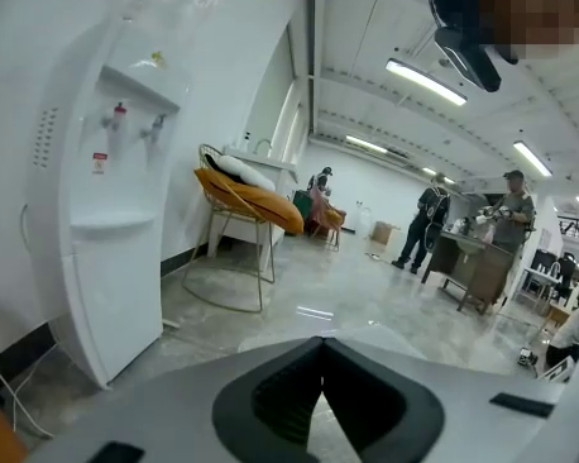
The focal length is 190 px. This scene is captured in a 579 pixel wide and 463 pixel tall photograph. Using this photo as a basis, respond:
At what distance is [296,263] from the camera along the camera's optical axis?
1759 mm

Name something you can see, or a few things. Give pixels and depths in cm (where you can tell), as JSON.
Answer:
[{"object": "chair", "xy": [243, 209], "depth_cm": 80.5}, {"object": "water cooler", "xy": [114, 215]}]

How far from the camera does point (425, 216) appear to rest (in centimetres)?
245.6

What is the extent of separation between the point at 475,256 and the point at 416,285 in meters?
0.775

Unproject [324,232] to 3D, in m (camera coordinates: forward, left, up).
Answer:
(3.686, -0.673, -0.008)

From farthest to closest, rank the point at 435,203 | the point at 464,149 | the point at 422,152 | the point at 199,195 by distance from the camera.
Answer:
the point at 422,152 > the point at 464,149 > the point at 435,203 > the point at 199,195

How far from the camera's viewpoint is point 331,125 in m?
4.553

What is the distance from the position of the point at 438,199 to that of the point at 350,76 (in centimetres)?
251.5

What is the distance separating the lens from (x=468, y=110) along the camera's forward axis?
2.062 meters

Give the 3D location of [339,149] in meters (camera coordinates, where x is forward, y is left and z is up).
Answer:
(4.678, -1.238, 2.134)

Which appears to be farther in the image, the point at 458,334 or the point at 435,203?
the point at 435,203

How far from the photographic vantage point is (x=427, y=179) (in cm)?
433.6

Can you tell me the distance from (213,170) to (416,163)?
525.2 cm

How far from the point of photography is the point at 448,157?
3.825 m

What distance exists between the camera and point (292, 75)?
265.9cm

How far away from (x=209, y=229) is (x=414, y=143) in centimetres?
516.0

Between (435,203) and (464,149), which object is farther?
(464,149)

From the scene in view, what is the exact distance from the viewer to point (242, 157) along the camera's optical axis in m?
1.278
